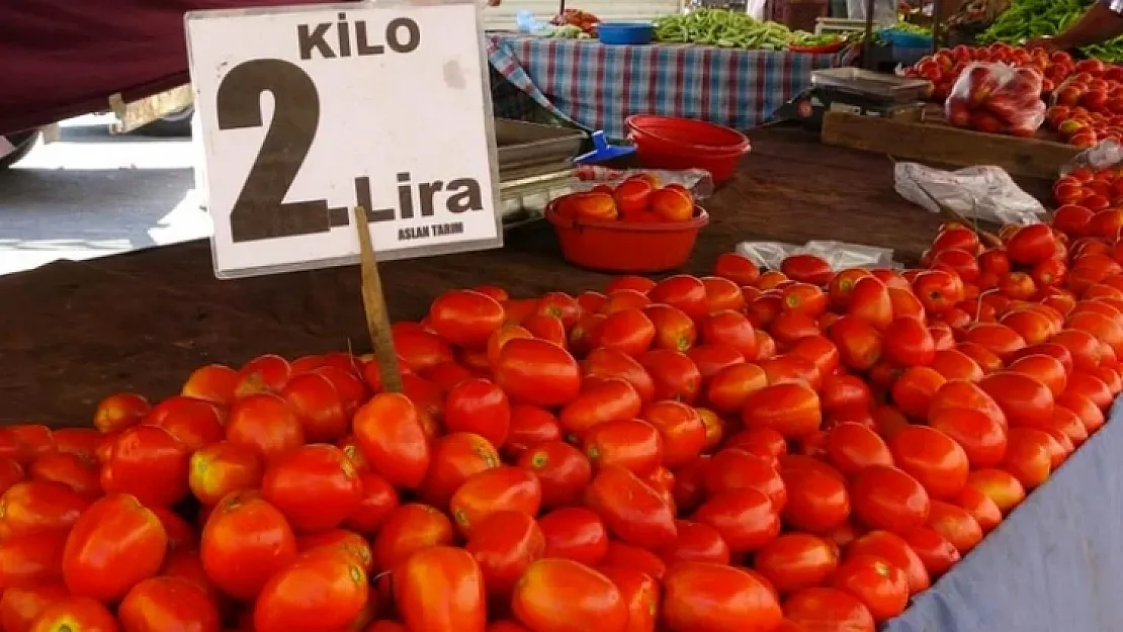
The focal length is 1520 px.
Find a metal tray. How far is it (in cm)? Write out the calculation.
Location: (871, 84)
Edge pixels: (810, 75), (927, 92)
Apparent size = sqrt((927 - 810)**2 + (92 - 75)**2) = 118 px
Physical size ~ 21.9 cm
Depth = focal length * physical size / apparent size = 1520 * 21.9 / 118 = 282.1 cm
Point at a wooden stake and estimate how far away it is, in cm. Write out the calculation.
Location: (375, 307)
Edge pixels: (357, 206), (391, 390)
Apparent size = sqrt((391 - 357)**2 + (390 - 206)**2) = 187 px
Physical size ~ 17.5 cm
Depth = focal length * physical size / apparent size = 1520 * 17.5 / 187 = 142.2 cm
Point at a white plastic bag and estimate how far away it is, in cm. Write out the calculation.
Location: (819, 250)
Edge pixels: (737, 251), (891, 257)
Apparent size = sqrt((891 - 737)**2 + (257 - 251)**2) = 154 px
Physical size ~ 20.6 cm
Depth = focal length * physical size / apparent size = 1520 * 20.6 / 154 = 203.3 cm
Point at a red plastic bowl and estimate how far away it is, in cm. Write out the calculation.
Location: (625, 242)
Edge pixels: (558, 241), (693, 244)
Apparent size = sqrt((693 - 558)**2 + (244 - 241)**2) = 135 px
Physical size ~ 17.2 cm
Depth = focal length * physical size / apparent size = 1520 * 17.2 / 135 = 193.7 cm
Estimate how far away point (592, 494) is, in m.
1.374
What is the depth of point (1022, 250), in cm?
192.5
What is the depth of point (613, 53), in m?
4.206
